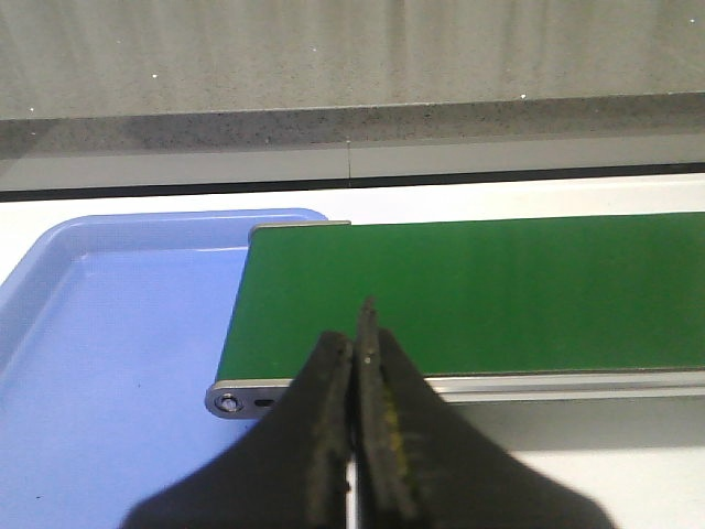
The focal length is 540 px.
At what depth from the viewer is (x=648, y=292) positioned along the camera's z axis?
0.346 m

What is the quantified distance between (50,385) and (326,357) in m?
0.366

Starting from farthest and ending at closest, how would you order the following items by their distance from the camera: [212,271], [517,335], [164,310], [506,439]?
[212,271]
[164,310]
[506,439]
[517,335]

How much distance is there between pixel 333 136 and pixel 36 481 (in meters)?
0.386

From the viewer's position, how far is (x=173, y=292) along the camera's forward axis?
1.526 feet

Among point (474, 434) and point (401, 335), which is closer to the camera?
point (474, 434)

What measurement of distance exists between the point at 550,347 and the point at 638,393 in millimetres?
53

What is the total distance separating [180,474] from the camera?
32.9cm

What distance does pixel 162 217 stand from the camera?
1.652 feet

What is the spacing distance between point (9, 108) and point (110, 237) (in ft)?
0.659

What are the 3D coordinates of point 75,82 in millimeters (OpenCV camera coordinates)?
(-313, -178, 614)

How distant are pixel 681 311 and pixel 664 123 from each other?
11.48 inches

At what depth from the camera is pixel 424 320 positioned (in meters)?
0.335

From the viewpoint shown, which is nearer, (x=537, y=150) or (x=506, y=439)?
(x=506, y=439)

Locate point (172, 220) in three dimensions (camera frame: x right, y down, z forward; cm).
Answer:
(-16.7, -1.8, 50.0)

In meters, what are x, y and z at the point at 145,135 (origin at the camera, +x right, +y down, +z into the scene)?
(-0.215, -0.109, 0.562)

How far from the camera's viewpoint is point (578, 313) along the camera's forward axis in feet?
1.094

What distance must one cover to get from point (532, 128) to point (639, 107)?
100mm

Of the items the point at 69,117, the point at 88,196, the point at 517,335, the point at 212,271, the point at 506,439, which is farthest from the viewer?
the point at 88,196

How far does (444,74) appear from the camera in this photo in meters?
0.601

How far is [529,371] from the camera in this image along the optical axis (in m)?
0.301

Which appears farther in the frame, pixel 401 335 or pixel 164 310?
pixel 164 310

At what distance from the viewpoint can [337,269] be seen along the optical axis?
38.0 cm
